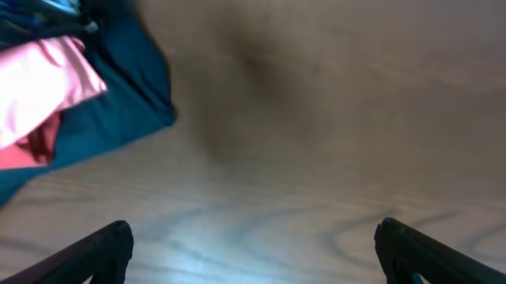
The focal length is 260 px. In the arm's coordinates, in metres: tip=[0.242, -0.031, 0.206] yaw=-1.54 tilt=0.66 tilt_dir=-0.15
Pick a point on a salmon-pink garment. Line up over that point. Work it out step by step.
Salmon-pink garment: at (47, 79)
Going straight down, the gripper lands at: (227, 205)
Offset right in the image ≈ -0.152 m
Offset up in the image ≈ 0.102 m
Image right, in the arm's axes = (cos(yaw), sin(yaw)) = (cos(-1.54), sin(-1.54)) = (0.031, -1.000)
Image up, in the arm's axes = (-sin(yaw), cos(yaw)) = (1.000, 0.031)
Move = offset right · image right + offset up · image up = -0.152 · (0.031, -1.000) + 0.102 · (1.000, 0.031) = (0.097, 0.155) m
New position = tip + move = (0.242, -0.031) + (0.097, 0.155) = (0.339, 0.124) m
Length of the move = √(0.097² + 0.155²) = 0.183 m
Lined up already (within 0.02 m)? 0.183 ≥ 0.02, so no
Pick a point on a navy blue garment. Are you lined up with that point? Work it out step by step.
Navy blue garment: at (118, 102)
Going straight down, the gripper lands at: (227, 205)
Offset right in the image ≈ -0.116 m
Offset up in the image ≈ 0.103 m
Image right, in the arm's axes = (cos(yaw), sin(yaw)) = (cos(-1.54), sin(-1.54)) = (0.031, -1.000)
Image up, in the arm's axes = (-sin(yaw), cos(yaw)) = (1.000, 0.031)
Move = offset right · image right + offset up · image up = -0.116 · (0.031, -1.000) + 0.103 · (1.000, 0.031) = (0.099, 0.119) m
New position = tip + move = (0.242, -0.031) + (0.099, 0.119) = (0.341, 0.088) m
Length of the move = √(0.099² + 0.119²) = 0.155 m
Lined up (within 0.02 m)? 0.155 ≥ 0.02, so no
